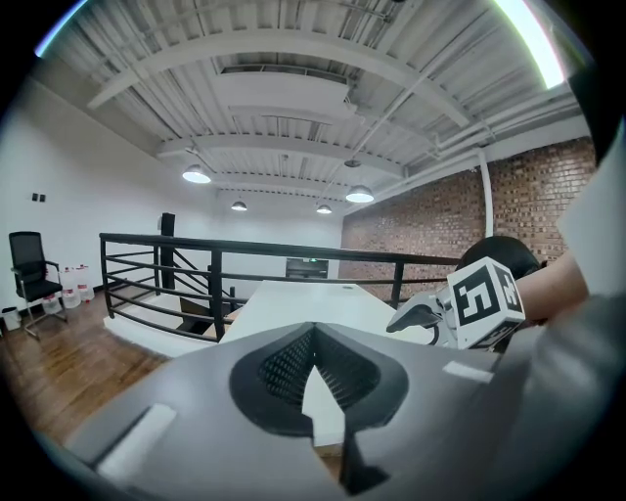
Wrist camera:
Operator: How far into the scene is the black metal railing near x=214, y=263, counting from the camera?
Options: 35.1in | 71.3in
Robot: 35.1in
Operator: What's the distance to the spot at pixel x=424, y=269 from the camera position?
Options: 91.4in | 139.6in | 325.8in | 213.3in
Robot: 91.4in
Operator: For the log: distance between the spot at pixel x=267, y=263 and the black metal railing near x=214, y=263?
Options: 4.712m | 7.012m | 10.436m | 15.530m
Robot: 4.712m
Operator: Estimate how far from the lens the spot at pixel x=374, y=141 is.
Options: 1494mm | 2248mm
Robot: 2248mm
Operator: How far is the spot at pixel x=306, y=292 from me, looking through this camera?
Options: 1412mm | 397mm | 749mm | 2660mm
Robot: 749mm
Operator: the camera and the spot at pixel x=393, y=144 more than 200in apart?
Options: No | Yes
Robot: No
